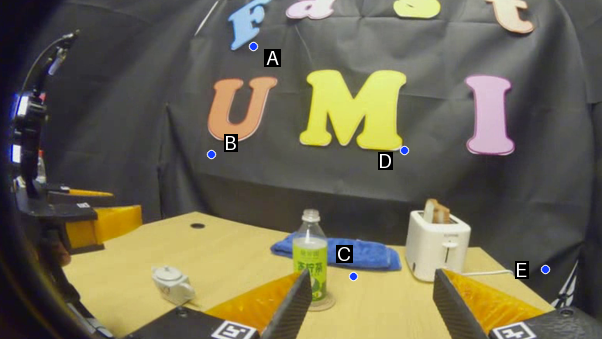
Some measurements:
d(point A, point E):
59.7 inches
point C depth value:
20.5 inches
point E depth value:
17.0 inches
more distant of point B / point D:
point B
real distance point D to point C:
17.1 inches
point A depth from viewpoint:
39.7 inches
